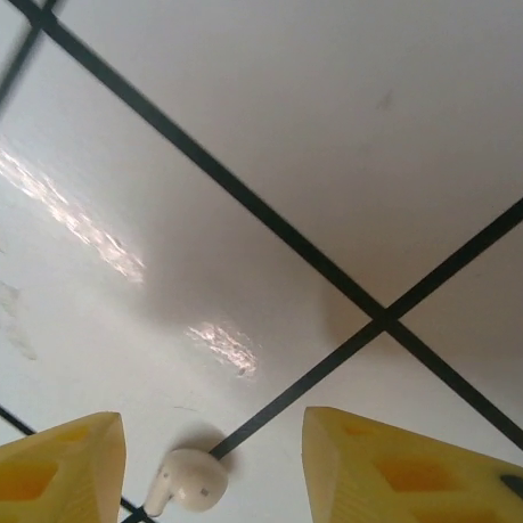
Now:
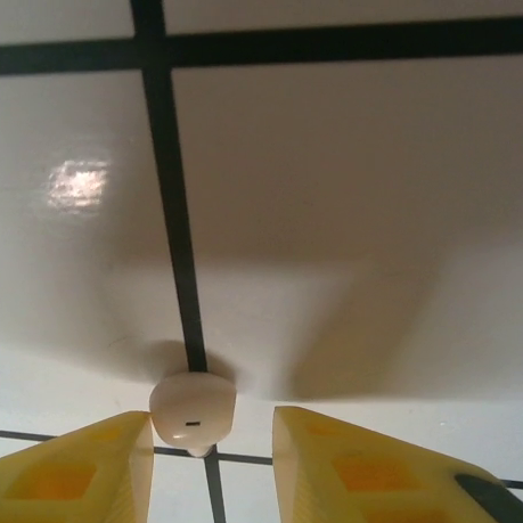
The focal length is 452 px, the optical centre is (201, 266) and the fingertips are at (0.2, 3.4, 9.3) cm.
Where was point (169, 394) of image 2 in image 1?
[192, 462]
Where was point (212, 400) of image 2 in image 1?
[214, 480]
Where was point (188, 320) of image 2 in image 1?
[241, 430]
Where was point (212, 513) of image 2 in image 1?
out of view
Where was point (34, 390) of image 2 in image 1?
[73, 394]
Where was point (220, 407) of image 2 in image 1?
[217, 491]
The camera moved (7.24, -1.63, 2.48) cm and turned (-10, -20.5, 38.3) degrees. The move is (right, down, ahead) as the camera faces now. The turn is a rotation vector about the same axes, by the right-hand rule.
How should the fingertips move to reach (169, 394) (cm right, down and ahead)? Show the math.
Same point in image 1: (192, 462)
Lens distortion: small
Corrected for the turn = (192, 462) rotated by (10, 20.5, -38.3) degrees = (452, 302)
Shift in x = 452 - 169 = 283 px
Pixels from centre = 452 - 201 = 251 px
Depth = (focal length · move right - pixels from centre · move ahead) / shift = (452 · 7.24 - 251 · 2.48) / 283 = (3272.48 - 622.48) / 283 = 2650 / 283 = 9.4 cm
Right of the camera = (x - centre x) · depth / focal length = (169 - 201) · 9.4 / 452 = -0.7 cm
Down from the camera = (y - centre y) · depth / focal length = (394 - 266) · 9.4 / 452 = 2.7 cm
Offset = (right, down, depth) - fingertips = (-0.7, 2.7, 9.4) - (0.2, 3.4, 9.3) = (-0.9, -0.7, 0.1) cm
Between the fingers? yes
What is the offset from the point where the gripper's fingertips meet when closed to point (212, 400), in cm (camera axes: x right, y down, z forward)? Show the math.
Same point in image 1: (214, 480)
Lens distortion: small
Corrected for the turn = (214, 480) rotated by (10, 20.5, -38.3) degrees = (485, 304)
Shift in x = 485 - 212 = 273 px
Pixels from centre = 485 - 201 = 284 px
Depth = (focal length · move right - pixels from centre · move ahead) / shift = (452 · 7.24 - 284 · 2.48) / 273 = (3272.48 - 704.32) / 273 = 2568.16 / 273 = 9.4 cm
Right of the camera = (x - centre x) · depth / focal length = (212 - 201) · 9.4 / 452 = 0.2 cm
Down from the camera = (y - centre y) · depth / focal length = (400 - 266) · 9.4 / 452 = 2.8 cm
Offset = (right, down, depth) - fingertips = (0.2, 2.8, 9.4) - (0.2, 3.4, 9.3) = (0.0, -0.6, 0.1) cm
Between the fingers? yes
